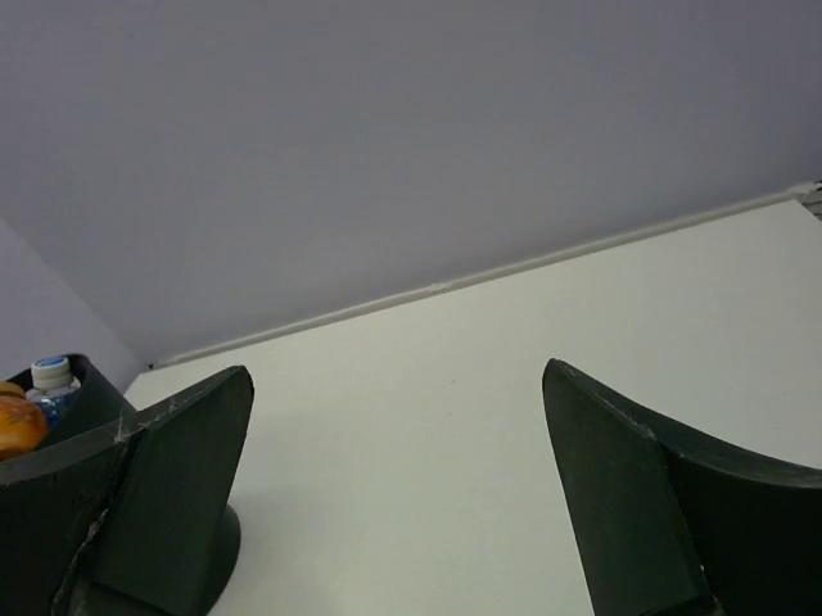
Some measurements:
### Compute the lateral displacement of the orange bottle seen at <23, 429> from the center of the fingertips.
left 0.297 m

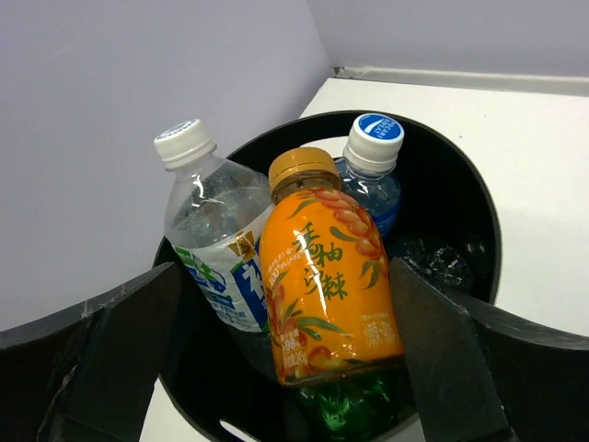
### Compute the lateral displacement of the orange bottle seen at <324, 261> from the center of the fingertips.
right 0.017 m

